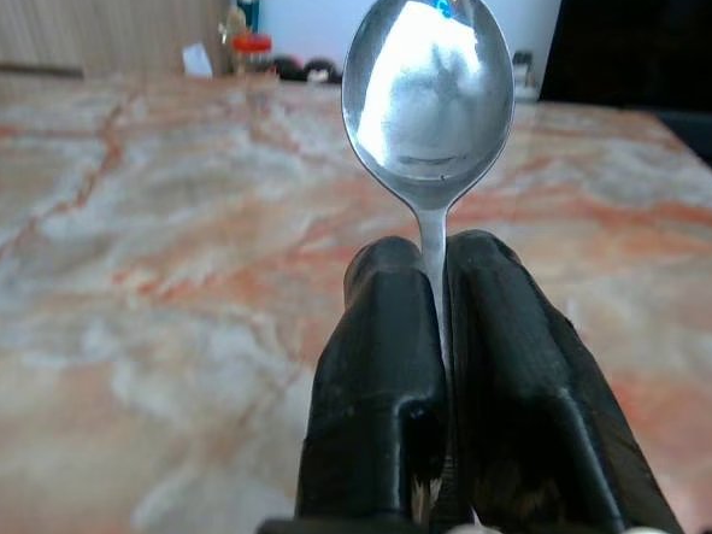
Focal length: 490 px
(1) Of point (x=175, y=474) and point (x=0, y=326), is the latter farther from the camera? (yes/no)
Solution: Yes
(2) What distance separates point (x=84, y=292) from the camera? (Unit: millimetres) Answer in a sentence.
Solution: Point (x=84, y=292) is at a depth of 302 mm.
(3) Depth of point (x=630, y=341) from the viewer? (Unit: millimetres) Answer in a sentence.
Solution: The camera is separated from point (x=630, y=341) by 282 mm.
(4) If I'm looking through this camera, how far away is point (x=645, y=281)? (Unit: millimetres) Answer in a sentence.
Solution: The scene depth at point (x=645, y=281) is 340 mm.
(5) quick q: point (x=94, y=351) farther from cam than point (x=176, y=260)? (yes/no)
Solution: No
(6) Estimate the true distance between point (x=645, y=281) and point (x=630, y=341). (Unit: millimetres) Answer in a sentence.
Solution: The direct distance between point (x=645, y=281) and point (x=630, y=341) works out to 80 mm.
